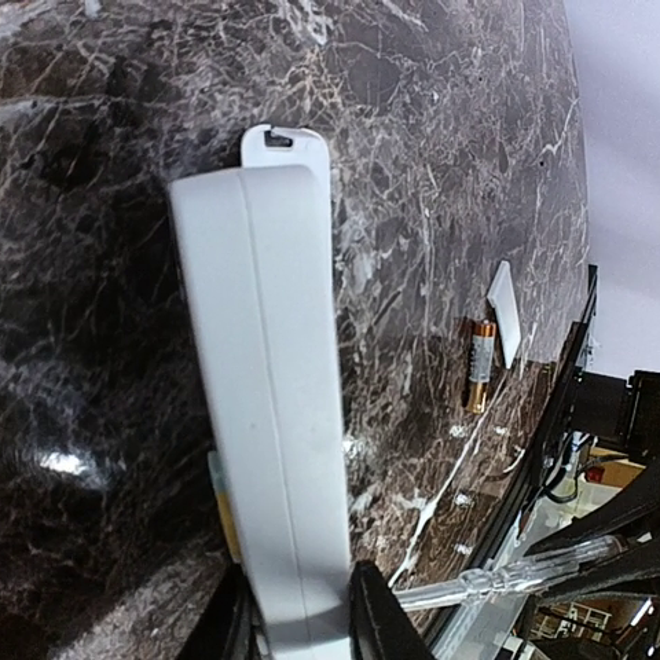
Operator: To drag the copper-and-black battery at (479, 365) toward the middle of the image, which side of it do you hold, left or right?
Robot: left
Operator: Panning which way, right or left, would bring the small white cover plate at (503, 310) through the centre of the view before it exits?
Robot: right
